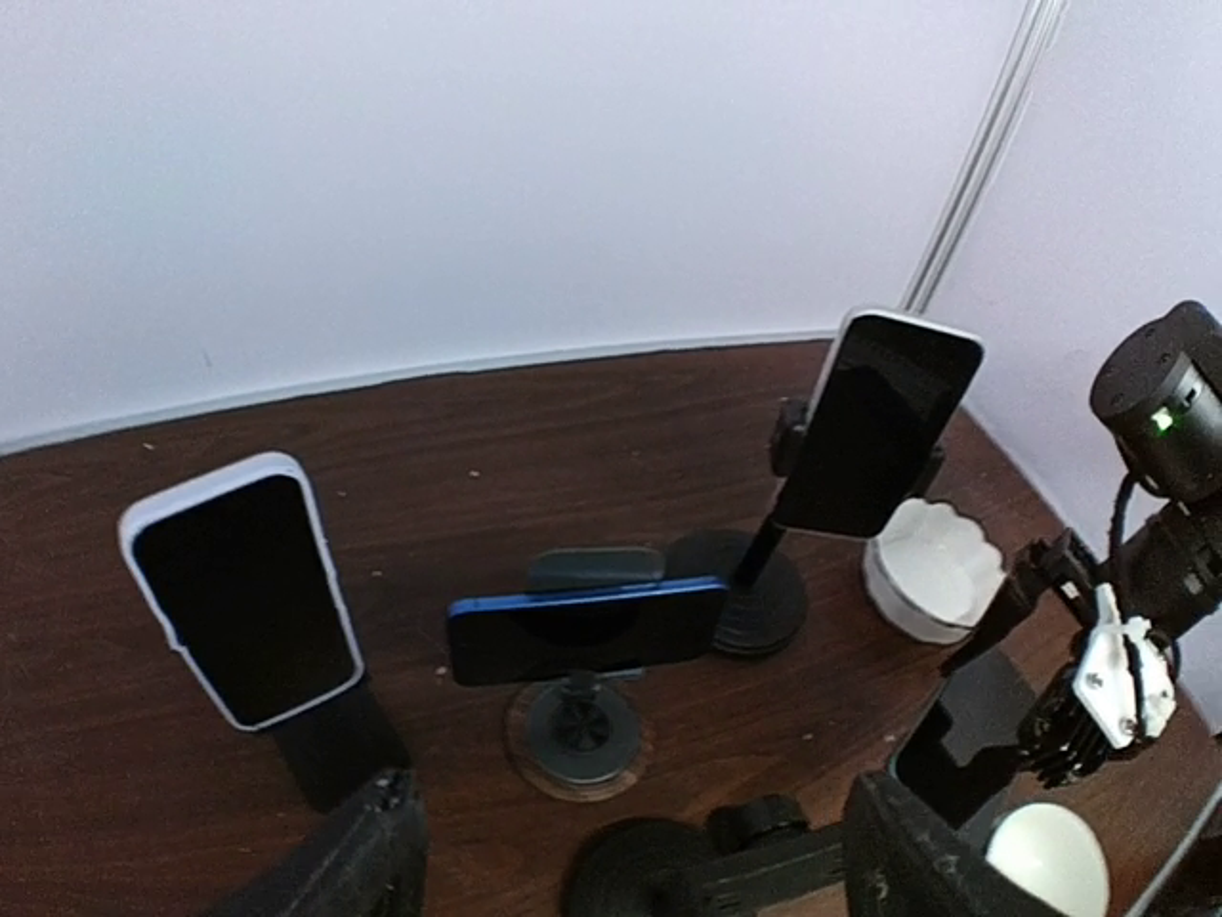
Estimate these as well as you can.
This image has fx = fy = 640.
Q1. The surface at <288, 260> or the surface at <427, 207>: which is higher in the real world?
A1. The surface at <427, 207>.

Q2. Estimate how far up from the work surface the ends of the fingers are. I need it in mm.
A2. 291 millimeters.

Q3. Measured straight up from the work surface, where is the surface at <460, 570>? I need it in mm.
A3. 0 millimeters.

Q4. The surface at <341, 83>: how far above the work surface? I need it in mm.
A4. 276 millimeters.

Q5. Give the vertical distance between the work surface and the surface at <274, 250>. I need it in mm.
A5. 137 millimeters.

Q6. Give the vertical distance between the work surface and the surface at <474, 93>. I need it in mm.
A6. 263 millimeters.

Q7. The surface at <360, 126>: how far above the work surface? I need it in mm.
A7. 239 millimeters.

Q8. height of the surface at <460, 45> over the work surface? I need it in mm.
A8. 304 millimeters.

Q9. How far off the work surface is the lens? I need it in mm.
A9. 393 millimeters.

